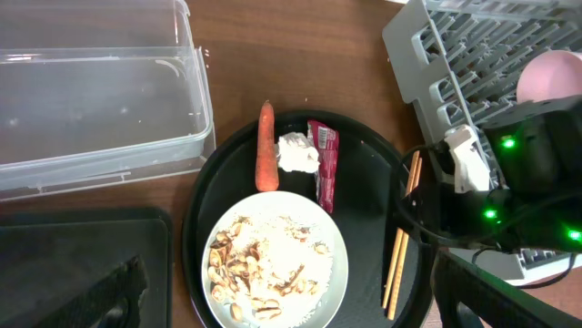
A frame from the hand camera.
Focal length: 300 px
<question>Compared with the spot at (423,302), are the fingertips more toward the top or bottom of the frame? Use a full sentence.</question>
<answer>The fingertips are closer to the top edge than the spot at (423,302).</answer>
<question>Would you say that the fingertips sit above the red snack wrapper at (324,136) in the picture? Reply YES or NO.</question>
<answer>NO.</answer>
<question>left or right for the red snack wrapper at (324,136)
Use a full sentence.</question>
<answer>To grasp the red snack wrapper, the jaws have to slide right.</answer>
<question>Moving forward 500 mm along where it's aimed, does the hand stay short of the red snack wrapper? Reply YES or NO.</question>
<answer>NO</answer>
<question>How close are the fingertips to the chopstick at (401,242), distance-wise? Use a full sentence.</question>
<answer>Distance from the claw tips to the chopstick at (401,242) is estimated at 344 mm.</answer>
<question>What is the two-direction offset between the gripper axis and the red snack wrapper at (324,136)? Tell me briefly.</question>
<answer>Move the gripper 49 mm right and 86 mm down.</answer>
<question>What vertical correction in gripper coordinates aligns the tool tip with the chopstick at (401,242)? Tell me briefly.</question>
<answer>Go 197 mm down.</answer>
